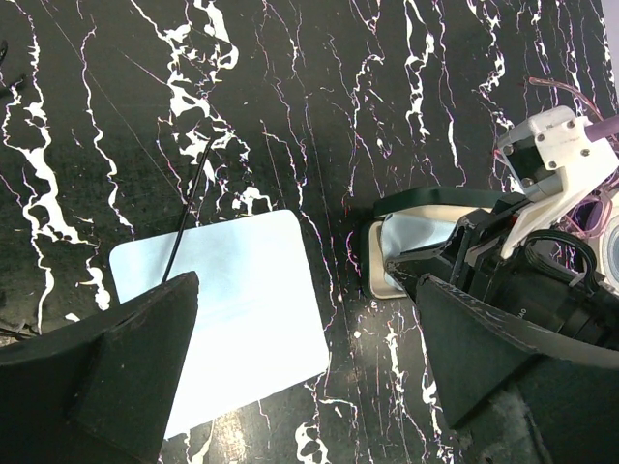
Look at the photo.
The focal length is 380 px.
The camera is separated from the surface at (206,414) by 27 cm.
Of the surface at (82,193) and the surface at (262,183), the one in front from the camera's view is the surface at (82,193).
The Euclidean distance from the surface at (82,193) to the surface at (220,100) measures 12 cm.
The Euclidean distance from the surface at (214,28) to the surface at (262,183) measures 12 cm.
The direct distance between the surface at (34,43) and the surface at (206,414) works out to 27 cm.
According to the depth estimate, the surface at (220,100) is 28 cm from the camera.
